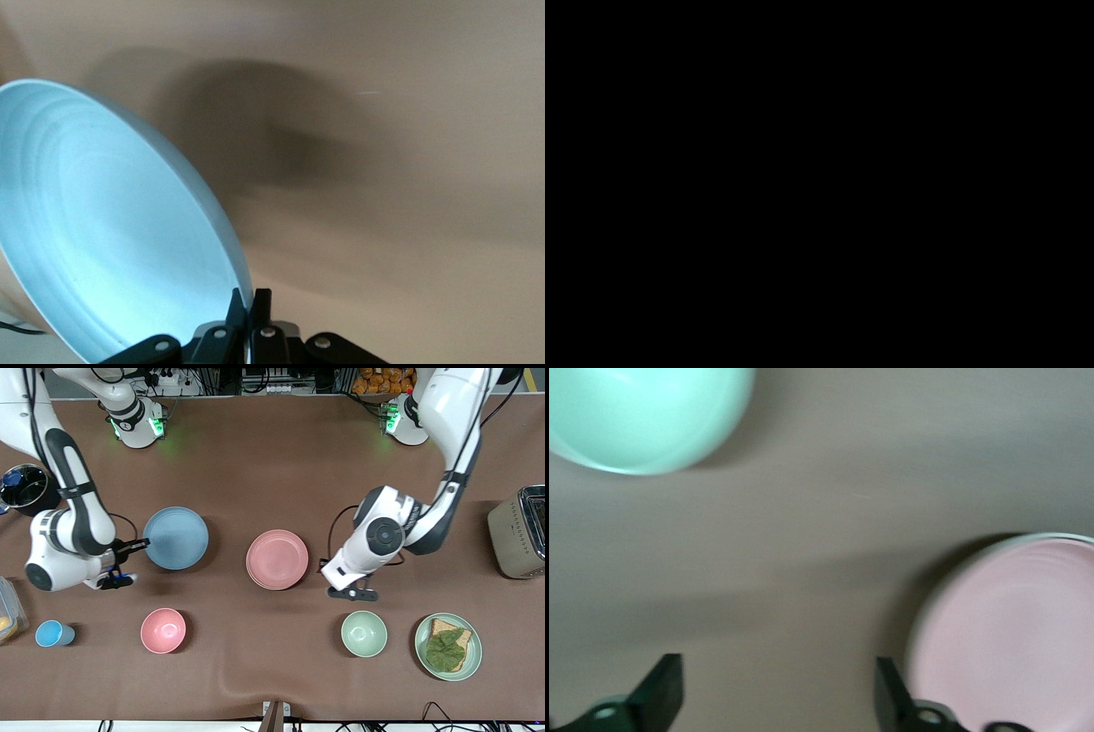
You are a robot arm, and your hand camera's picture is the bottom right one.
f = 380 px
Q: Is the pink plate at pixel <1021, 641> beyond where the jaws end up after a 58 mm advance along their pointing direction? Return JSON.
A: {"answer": true}
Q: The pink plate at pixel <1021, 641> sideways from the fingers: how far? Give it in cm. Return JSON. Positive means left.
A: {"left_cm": -17.8}
